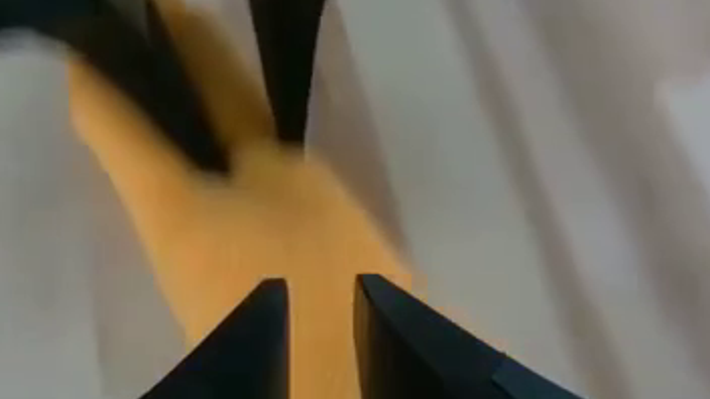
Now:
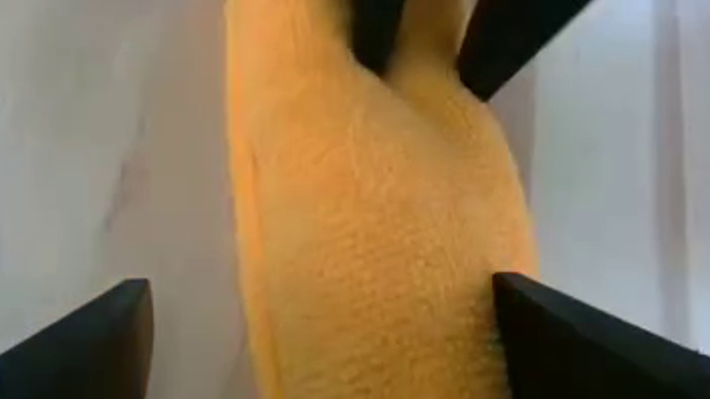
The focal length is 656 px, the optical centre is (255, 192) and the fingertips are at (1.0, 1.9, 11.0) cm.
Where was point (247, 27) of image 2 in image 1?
[128, 199]
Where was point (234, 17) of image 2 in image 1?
[126, 193]
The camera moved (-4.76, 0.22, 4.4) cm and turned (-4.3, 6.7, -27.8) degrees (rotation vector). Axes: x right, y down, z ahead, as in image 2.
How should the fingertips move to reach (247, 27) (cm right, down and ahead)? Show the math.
In image 1: (128, 199)
Lens distortion: small
Without the rotation = (128, 199) rotated by (4.3, -6.7, 27.8) degrees = (72, 70)
Parallax in x = 72 - 247 = -175 px
Pixels from centre = 72 - 255 = -183 px
Depth = (focal length × move right - pixels from centre × move ahead) / parallax = (656 × (-4.76) - (-183) × 4.4) / (-175) = (-3122.56 - (-805.2)) / (-175) = -2317.36 / (-175) = 13.2 cm
Right of the camera = (x - centre x) × depth / focal length = (247 - 255) × 13.2 / 656 = -0.2 cm
Down from the camera = (y - centre y) × depth / focal length = (27 - 192) × 13.2 / 656 = -3.3 cm
Offset = (right, down, depth) - fingertips = (-0.2, -3.3, 13.2) - (1.0, 1.9, 11.0) = (-1.2, -5.2, 2.2) cm
If I closed now, would that point be between the fingertips? no
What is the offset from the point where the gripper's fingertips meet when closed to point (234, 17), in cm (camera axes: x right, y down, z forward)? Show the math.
In image 1: (126, 193)
Lens distortion: small
Without the rotation = (126, 193) rotated by (4.3, -6.7, 27.8) degrees = (73, 64)
Parallax in x = 73 - 234 = -161 px
Pixels from centre = 73 - 255 = -182 px
Depth = (focal length × move right - pixels from centre × move ahead) / parallax = (656 × (-4.76) - (-182) × 4.4) / (-161) = (-3122.56 - (-800.8)) / (-161) = -2321.76 / (-161) = 14.4 cm
Right of the camera = (x - centre x) × depth / focal length = (234 - 255) × 14.4 / 656 = -0.5 cm
Down from the camera = (y - centre y) × depth / focal length = (17 - 192) × 14.4 / 656 = -3.8 cm
Offset = (right, down, depth) - fingertips = (-0.5, -3.8, 14.4) - (1.0, 1.9, 11.0) = (-1.5, -5.7, 3.4) cm
If I closed now, would that point be between the fingertips? no
